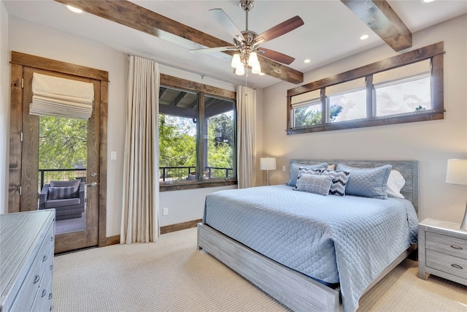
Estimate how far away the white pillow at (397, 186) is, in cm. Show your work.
Edges: (395, 170), (395, 197)
True size ≈ 36.3 cm
Size in pixels = 197 − 170 = 27 px
Focal length ≈ 210 px
Depth = focal length × true size ÷ size in pixels = 210 × 36.3 ÷ 27 = 282.3 cm
